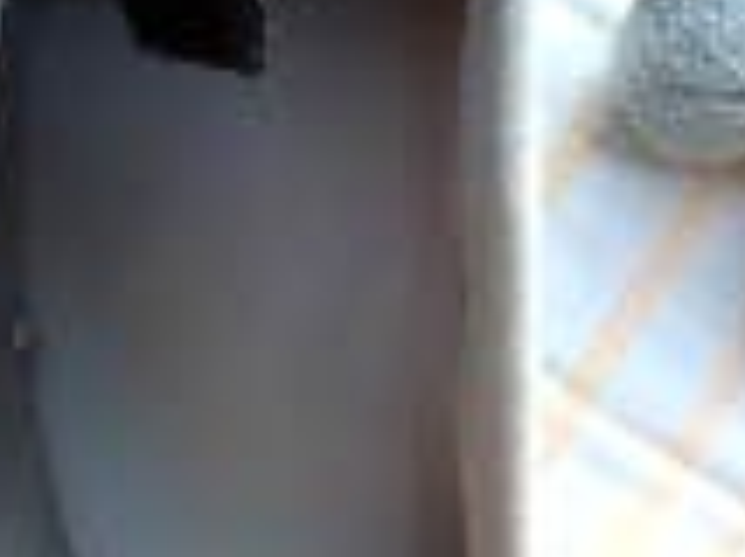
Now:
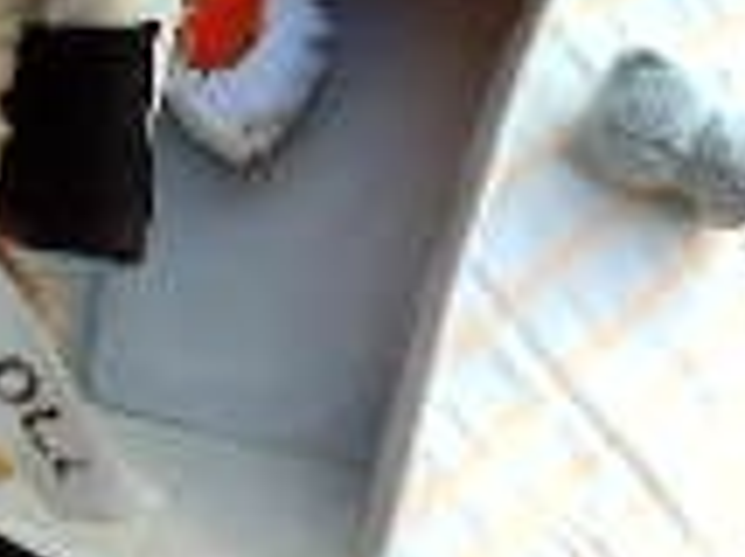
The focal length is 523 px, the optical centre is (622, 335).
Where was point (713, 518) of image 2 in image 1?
out of view
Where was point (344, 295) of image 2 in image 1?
[354, 448]
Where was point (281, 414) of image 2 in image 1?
out of view
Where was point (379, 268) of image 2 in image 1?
[388, 396]
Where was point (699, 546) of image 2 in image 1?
out of view
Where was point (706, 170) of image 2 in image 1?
out of view
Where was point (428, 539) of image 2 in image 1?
out of view
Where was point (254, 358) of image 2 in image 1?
out of view
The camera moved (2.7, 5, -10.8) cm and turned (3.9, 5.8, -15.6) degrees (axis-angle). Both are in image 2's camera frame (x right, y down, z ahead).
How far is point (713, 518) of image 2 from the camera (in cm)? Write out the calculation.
In image 1: out of view, so can't triangulate
Depth ≈ 43.8 cm
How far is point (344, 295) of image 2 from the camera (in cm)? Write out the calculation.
In image 1: (354, 448)
Lens distortion: too large to triangulate
Depth ≈ 29.5 cm
